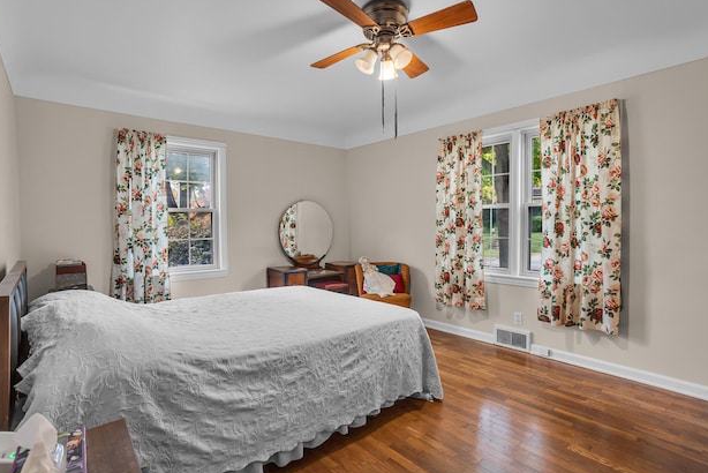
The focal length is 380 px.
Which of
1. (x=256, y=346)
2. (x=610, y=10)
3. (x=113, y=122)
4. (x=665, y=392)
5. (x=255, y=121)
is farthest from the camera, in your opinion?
(x=255, y=121)

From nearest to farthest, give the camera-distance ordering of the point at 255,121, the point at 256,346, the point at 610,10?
the point at 256,346, the point at 610,10, the point at 255,121

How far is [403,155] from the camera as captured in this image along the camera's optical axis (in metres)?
4.81

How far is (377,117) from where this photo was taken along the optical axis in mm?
4701

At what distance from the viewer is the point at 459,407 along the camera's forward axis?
8.54 feet

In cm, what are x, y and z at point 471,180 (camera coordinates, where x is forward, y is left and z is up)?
(401, -123, 59)

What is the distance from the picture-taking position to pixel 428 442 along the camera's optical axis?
86.2 inches

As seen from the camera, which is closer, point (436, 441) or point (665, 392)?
point (436, 441)

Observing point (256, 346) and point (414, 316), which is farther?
point (414, 316)

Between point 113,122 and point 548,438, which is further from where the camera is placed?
point 113,122

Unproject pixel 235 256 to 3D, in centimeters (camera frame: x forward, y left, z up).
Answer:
(455, 141, -24)

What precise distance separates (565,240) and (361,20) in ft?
8.20

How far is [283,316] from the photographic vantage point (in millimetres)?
2525

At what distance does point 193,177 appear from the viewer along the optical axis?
4.33m

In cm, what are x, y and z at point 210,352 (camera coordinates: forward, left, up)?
(183, 69, -55)

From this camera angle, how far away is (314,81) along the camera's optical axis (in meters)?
3.50

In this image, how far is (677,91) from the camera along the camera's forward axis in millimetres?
2816

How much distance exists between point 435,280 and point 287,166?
7.76 ft

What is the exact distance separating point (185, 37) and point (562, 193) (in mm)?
3229

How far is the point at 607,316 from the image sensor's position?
10.1 ft

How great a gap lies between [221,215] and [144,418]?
3.10 m

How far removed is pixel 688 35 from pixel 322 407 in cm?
350

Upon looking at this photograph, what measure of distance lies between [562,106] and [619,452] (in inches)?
107
